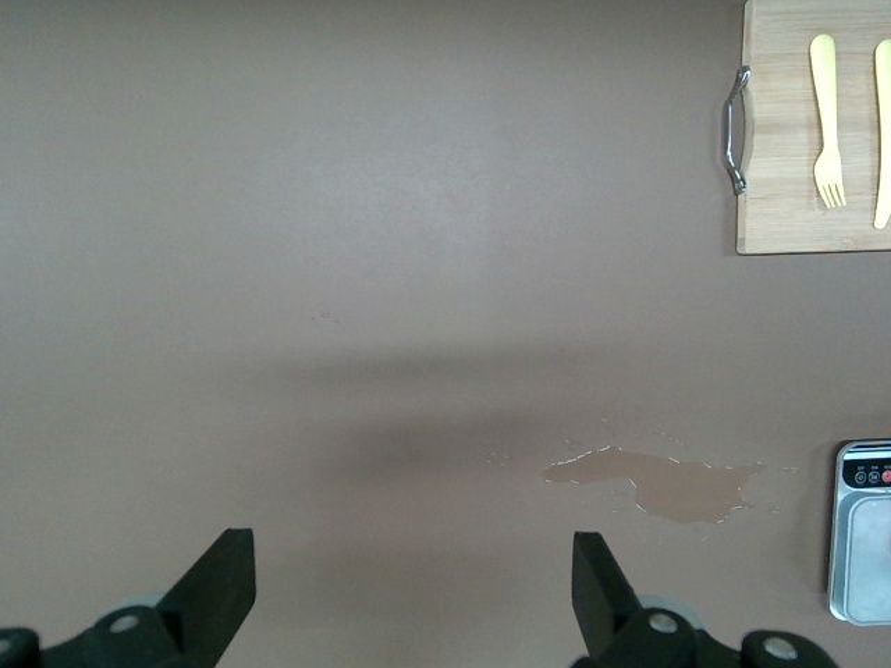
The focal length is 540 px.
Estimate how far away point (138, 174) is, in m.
0.51
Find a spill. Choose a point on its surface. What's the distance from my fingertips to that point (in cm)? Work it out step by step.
Where the fingertips would meet: pixel (416, 544), depth ≈ 16.4 cm
Spill: pixel (685, 493), depth ≈ 57.9 cm
Forward = object depth - fingertip depth = 57.9 - 16.4 = 41.5 cm
Right of the fingertips ≈ 26.5 cm
Down from the fingertips ≈ 10.3 cm
Total distance = √(forward² + right² + down²) = √(41.5² + 26.5² + 10.3²) = 50.3 cm
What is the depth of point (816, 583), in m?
0.60
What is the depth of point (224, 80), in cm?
50.2
